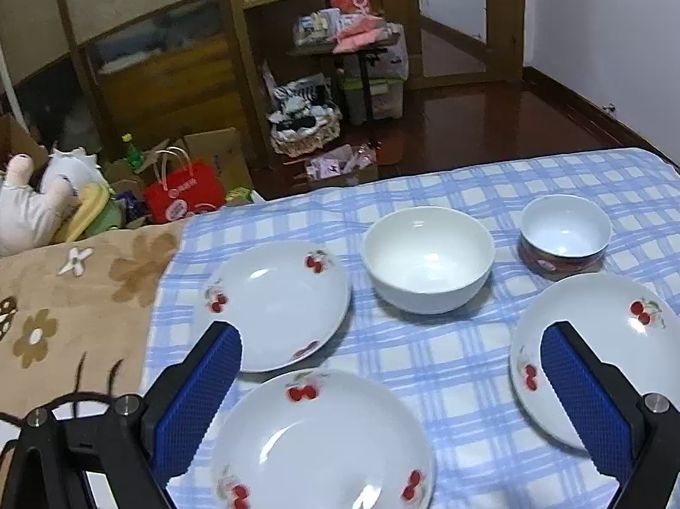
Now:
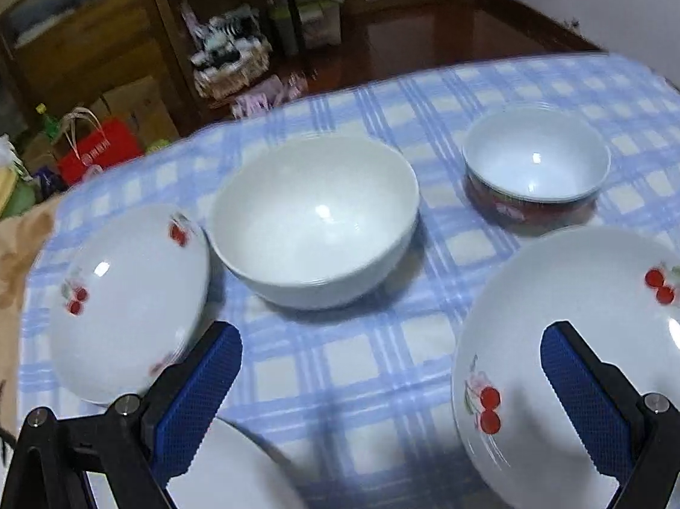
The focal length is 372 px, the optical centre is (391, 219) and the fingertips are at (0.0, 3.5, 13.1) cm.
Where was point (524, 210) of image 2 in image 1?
[555, 263]
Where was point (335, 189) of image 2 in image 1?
[436, 243]
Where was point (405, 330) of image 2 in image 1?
[480, 331]
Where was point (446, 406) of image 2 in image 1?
[505, 376]
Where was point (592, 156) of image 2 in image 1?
[601, 230]
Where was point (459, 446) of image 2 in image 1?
[513, 399]
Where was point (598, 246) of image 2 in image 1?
[600, 285]
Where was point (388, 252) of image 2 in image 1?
[473, 284]
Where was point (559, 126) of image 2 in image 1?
[581, 209]
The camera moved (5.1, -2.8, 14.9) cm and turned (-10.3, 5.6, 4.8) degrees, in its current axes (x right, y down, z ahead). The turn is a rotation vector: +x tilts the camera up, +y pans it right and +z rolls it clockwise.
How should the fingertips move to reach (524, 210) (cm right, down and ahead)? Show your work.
Same point in image 1: (555, 263)
Lens distortion: too large to triangulate
Depth: about 23.2 cm
Right of the camera: about 8.7 cm
Down from the camera: about -0.6 cm
Offset = (right, down, depth) - fingertips = (8.7, -0.6, 23.2) - (0.0, 3.5, 13.1) = (8.7, -4.1, 10.1) cm
Would the fingertips close on that exact spot? no
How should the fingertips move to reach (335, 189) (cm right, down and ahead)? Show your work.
Same point in image 1: (436, 243)
Lens distortion: small
Without the rotation = (436, 243) rotated by (10.3, -5.6, -4.8) degrees = (399, 174)
Parallax in x = 399 - 335 = 64 px
Pixels from centre = 399 - 391 = 8 px
Depth = (focal length * move right - pixels from centre * move ahead) / parallax = (372 * 5.1 - 8 * 14.9) / 64 = (1897.2 - 119.2) / 64 = 1778 / 64 = 27.8 cm
Right of the camera = (x - centre x) * depth / focal length = (335 - 391) * 27.8 / 372 = -4.2 cm
Down from the camera = (y - centre y) * depth / focal length = (189 - 219) * 27.8 / 372 = -2.2 cm
Offset = (right, down, depth) - fingertips = (-4.2, -2.2, 27.8) - (0.0, 3.5, 13.1) = (-4.2, -5.7, 14.7) cm
Would the fingertips close on that exact spot? no
